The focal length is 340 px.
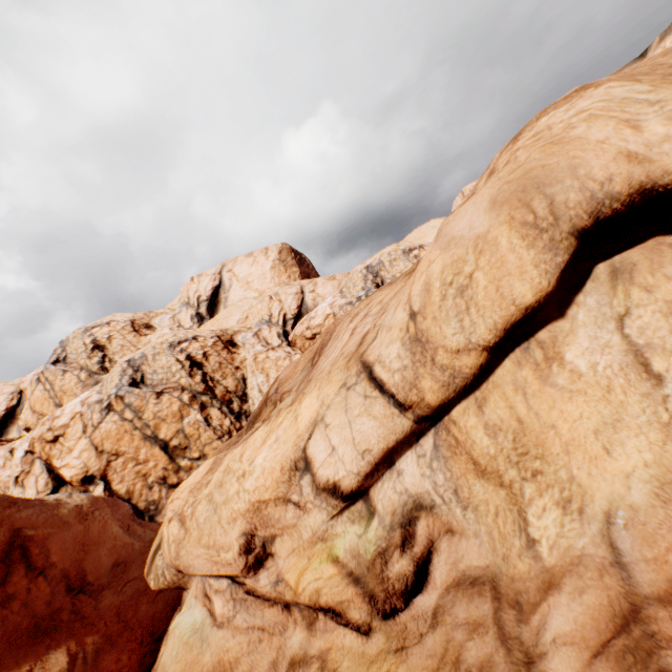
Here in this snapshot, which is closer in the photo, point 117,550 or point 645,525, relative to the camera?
point 645,525

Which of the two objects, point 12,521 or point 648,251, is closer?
point 648,251

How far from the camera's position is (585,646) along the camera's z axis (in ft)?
15.1

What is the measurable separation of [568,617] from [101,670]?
13.9m

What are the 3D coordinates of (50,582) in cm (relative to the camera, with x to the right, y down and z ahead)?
(-939, 811, 1106)

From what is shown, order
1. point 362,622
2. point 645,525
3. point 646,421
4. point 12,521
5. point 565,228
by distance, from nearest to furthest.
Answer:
1. point 645,525
2. point 646,421
3. point 565,228
4. point 362,622
5. point 12,521

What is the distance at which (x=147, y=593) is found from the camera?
43.3 ft

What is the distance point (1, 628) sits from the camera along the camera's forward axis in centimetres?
970

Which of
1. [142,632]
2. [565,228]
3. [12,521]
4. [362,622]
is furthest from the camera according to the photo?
[142,632]

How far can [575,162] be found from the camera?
18.7 ft

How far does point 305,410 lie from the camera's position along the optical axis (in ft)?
25.1

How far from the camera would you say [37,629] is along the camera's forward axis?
10258 millimetres

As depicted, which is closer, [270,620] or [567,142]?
[567,142]

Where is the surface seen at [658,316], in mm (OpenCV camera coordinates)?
(4831, -291, 5027)

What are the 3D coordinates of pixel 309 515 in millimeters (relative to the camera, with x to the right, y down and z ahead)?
(-557, 3726, 6992)

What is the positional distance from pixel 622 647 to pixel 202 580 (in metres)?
8.59

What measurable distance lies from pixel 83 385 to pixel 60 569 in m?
40.0

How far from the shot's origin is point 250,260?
7575 centimetres

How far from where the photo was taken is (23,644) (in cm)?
991

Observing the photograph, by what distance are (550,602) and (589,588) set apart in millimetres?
569

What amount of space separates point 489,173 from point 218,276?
7712cm

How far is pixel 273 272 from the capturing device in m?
72.3

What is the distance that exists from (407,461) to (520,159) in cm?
634
